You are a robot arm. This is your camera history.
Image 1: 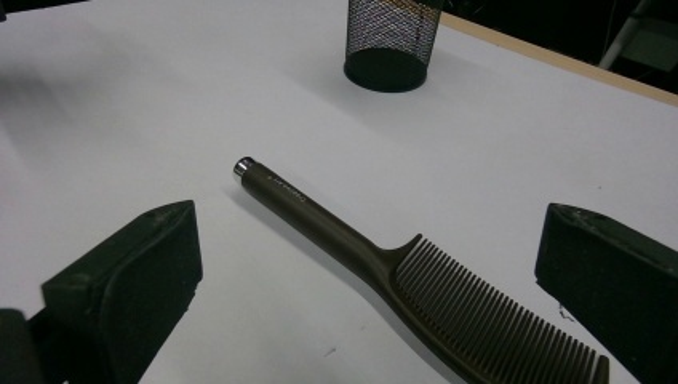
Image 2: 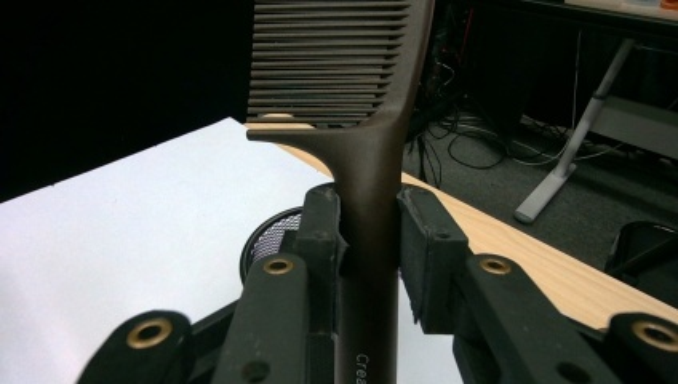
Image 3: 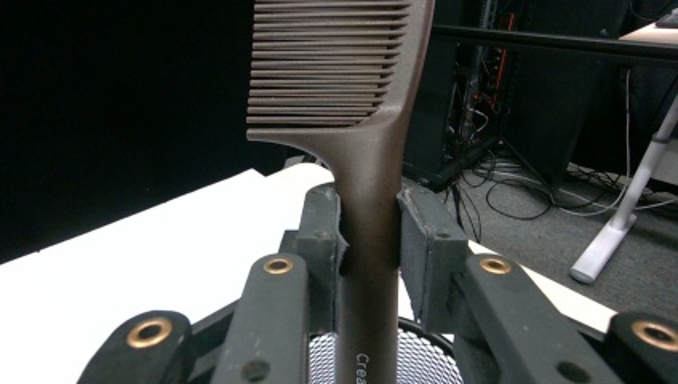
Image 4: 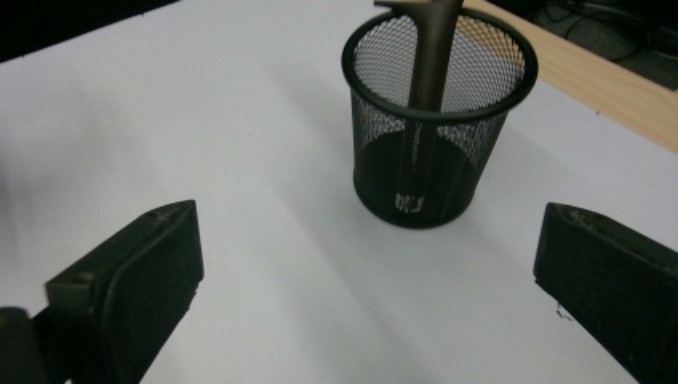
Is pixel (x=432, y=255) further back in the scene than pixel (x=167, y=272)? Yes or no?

yes

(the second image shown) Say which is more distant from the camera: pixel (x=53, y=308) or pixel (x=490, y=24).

pixel (x=490, y=24)

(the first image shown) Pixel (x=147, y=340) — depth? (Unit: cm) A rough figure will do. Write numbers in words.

six centimetres

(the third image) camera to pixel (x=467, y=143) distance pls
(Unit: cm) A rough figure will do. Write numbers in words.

one hundred seventy-three centimetres

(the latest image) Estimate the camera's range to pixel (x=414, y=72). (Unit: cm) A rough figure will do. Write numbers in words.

eighteen centimetres

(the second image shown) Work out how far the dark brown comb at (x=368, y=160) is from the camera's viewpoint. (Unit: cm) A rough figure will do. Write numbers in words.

nine centimetres

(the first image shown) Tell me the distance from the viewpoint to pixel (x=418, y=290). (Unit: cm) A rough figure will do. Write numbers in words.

seventeen centimetres

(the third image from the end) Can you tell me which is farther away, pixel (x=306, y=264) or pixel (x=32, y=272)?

pixel (x=32, y=272)

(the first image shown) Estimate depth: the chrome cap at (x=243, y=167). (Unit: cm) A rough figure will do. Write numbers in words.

twenty-one centimetres

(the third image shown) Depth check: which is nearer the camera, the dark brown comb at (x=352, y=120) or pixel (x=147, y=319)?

pixel (x=147, y=319)

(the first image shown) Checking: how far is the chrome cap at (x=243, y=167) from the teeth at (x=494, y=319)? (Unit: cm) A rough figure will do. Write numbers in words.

sixteen centimetres

